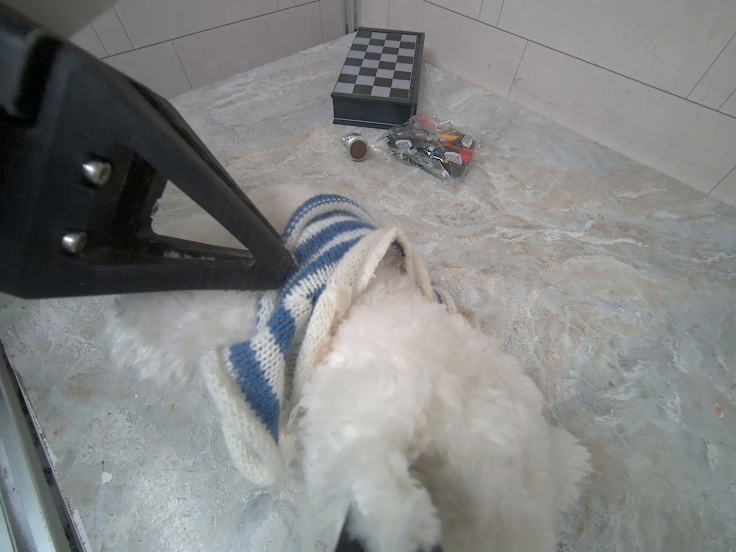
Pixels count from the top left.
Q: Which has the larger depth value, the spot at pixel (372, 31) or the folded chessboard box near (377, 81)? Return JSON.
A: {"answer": "spot at pixel (372, 31)"}
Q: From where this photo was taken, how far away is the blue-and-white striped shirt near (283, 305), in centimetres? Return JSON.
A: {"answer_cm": 11.9}
